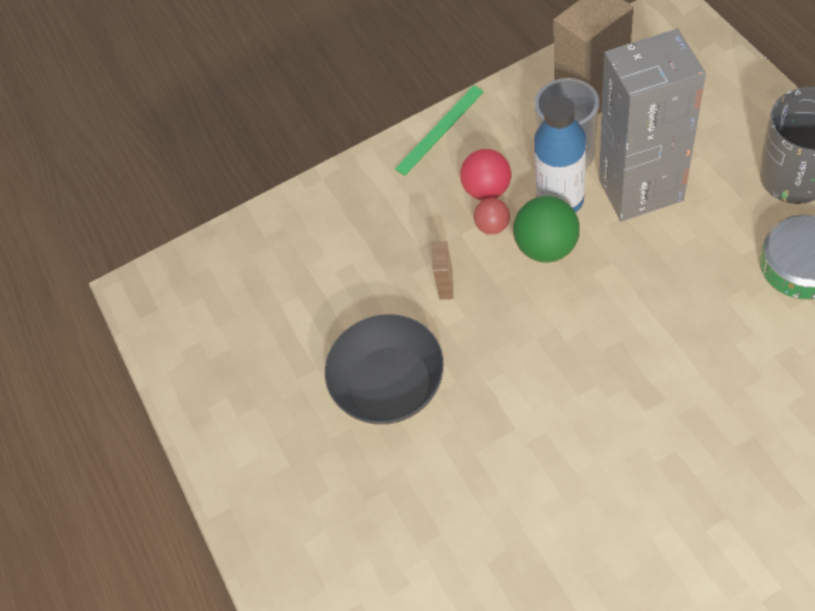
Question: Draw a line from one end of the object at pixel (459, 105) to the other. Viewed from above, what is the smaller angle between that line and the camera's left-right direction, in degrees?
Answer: 51

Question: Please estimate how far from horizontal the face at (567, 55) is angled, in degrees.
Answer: 90

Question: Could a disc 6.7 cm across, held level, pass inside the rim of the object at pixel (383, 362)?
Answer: Yes.

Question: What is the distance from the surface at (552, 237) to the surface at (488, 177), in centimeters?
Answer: 10.8

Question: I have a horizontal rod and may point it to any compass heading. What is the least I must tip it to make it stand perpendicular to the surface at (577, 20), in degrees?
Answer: 90

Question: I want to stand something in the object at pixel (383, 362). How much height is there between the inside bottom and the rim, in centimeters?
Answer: 3.5

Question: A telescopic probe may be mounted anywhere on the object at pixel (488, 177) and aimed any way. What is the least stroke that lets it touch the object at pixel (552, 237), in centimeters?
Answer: 4.0

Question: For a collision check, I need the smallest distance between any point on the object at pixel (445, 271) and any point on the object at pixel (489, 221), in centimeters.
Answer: 5.0

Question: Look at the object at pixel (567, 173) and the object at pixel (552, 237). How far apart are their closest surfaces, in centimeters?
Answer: 0.5

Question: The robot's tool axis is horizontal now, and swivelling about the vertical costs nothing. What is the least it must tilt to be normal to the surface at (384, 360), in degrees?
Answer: 90

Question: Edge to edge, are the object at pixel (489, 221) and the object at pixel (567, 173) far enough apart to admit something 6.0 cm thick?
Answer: No.

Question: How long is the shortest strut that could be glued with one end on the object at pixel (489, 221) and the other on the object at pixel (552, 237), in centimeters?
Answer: 1.3

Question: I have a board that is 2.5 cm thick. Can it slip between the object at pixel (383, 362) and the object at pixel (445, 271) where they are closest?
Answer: Yes.

